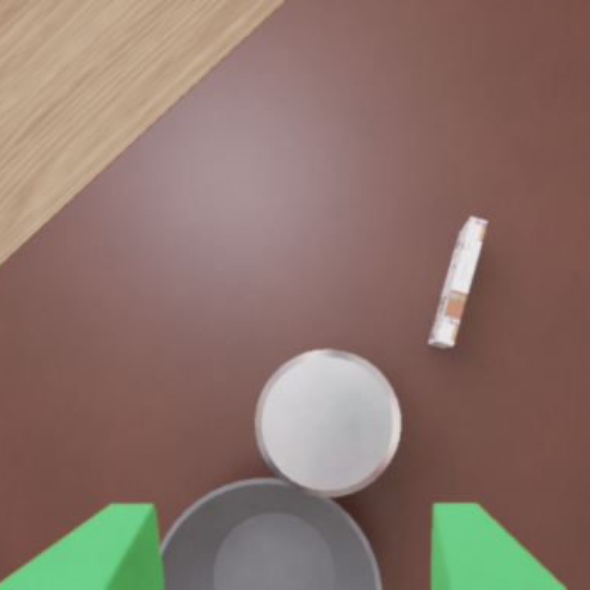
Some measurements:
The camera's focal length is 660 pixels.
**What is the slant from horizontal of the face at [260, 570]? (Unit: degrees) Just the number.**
0

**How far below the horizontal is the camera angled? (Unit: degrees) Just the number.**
82

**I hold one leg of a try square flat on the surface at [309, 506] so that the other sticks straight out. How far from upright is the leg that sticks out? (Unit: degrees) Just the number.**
57

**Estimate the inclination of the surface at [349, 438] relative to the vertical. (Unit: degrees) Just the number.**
90

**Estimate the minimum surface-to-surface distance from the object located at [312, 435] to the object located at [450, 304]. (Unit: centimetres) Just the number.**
3.9

